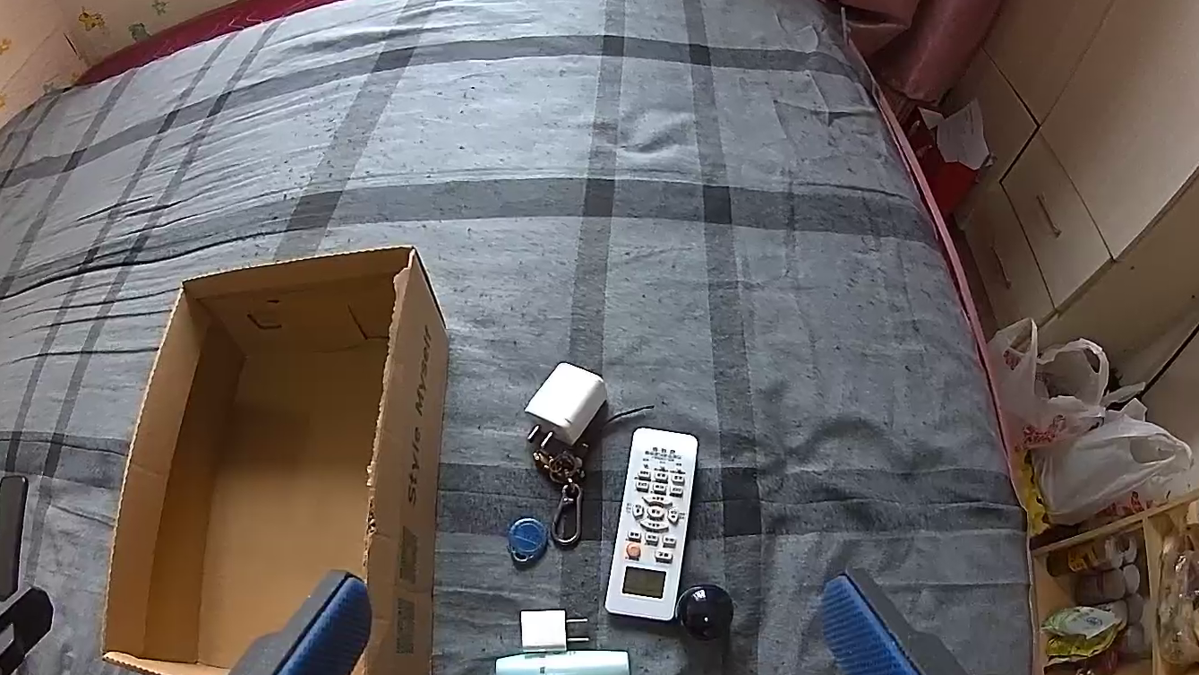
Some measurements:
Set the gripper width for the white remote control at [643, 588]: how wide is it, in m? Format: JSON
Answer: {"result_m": 0.047}
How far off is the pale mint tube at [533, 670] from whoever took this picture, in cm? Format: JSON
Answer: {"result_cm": 32.8}
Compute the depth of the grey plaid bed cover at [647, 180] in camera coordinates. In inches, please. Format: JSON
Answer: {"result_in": 20.5}
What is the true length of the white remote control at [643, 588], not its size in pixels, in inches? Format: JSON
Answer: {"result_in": 5.2}
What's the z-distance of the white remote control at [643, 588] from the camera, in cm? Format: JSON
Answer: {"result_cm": 36.1}
